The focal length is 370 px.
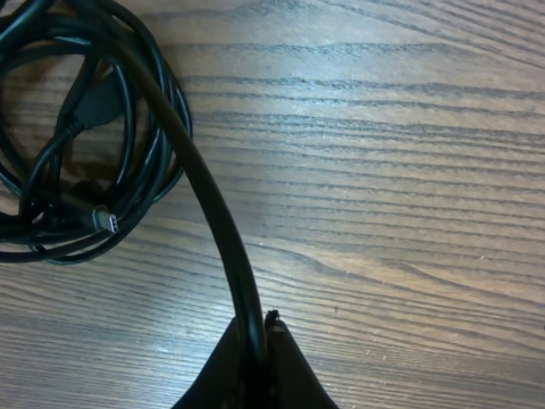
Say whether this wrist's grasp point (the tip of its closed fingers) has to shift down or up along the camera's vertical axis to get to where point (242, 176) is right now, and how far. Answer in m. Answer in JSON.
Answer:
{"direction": "up", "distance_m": 0.048}

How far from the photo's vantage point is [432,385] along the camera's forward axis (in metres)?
0.25

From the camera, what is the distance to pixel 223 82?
0.18 m

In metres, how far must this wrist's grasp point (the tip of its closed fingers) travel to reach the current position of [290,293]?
0.12

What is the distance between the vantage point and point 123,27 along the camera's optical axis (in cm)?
15.8

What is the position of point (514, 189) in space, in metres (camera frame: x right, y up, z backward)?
(0.140, 0.009, -0.215)

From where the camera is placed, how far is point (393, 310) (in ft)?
0.76

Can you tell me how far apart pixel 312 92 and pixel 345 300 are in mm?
123

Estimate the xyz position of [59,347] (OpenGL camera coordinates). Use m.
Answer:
(-0.125, -0.083, -0.211)

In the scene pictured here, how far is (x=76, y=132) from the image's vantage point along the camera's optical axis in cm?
16.6

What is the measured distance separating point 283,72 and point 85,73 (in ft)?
0.29

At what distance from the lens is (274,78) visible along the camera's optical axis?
0.593ft

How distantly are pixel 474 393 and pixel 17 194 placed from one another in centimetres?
31.1

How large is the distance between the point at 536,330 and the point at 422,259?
0.10m

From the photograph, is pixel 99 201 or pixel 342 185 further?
pixel 342 185

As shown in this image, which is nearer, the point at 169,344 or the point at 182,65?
the point at 182,65

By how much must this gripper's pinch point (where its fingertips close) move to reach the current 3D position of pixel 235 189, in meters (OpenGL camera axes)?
(-0.016, 0.042, -0.100)

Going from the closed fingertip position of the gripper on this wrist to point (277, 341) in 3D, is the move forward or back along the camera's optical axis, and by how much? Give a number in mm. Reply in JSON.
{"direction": "back", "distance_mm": 17}

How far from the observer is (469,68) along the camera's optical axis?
0.625ft

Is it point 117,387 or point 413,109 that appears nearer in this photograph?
point 413,109

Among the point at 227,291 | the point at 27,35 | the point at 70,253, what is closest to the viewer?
the point at 27,35

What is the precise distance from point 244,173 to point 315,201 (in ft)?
0.14

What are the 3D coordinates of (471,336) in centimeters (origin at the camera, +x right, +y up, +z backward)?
(13.1, -8.7, -24.4)

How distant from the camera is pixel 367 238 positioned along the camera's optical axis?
0.698 feet

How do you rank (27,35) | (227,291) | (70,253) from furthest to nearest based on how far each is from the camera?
1. (227,291)
2. (70,253)
3. (27,35)

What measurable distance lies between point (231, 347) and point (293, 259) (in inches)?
5.43

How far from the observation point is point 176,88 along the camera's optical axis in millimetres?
169
